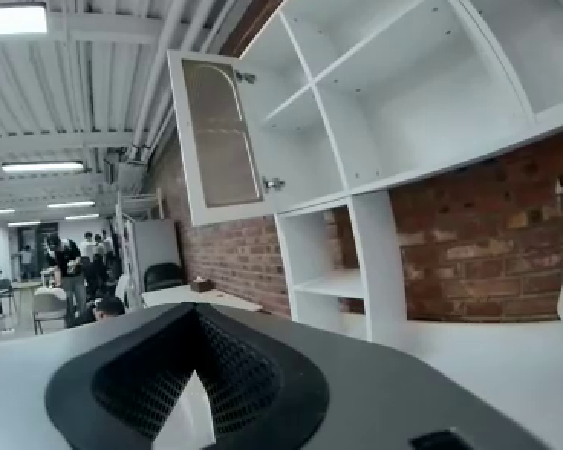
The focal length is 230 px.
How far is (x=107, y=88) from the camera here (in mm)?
1669

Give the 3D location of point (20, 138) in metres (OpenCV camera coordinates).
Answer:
(-3.323, -1.046, 1.610)

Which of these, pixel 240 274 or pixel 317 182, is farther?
pixel 240 274

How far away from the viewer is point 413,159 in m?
0.679

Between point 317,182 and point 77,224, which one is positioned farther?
point 77,224

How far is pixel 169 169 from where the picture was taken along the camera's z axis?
2.625m

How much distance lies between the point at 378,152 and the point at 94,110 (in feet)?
9.791

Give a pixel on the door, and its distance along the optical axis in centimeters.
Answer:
(222,135), 71.3 centimeters

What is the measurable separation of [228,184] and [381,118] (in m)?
0.536

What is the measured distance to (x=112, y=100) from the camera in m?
1.896

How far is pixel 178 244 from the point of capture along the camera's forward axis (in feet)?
8.555

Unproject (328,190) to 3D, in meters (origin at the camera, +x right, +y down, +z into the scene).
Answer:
(0.183, -0.129, 0.921)

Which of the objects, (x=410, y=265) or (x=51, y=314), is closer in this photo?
(x=410, y=265)

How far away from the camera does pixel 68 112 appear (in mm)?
1724

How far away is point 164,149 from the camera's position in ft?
8.867

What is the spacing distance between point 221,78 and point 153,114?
1.973m

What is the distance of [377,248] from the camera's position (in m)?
0.655

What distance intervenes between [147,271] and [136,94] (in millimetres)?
2037
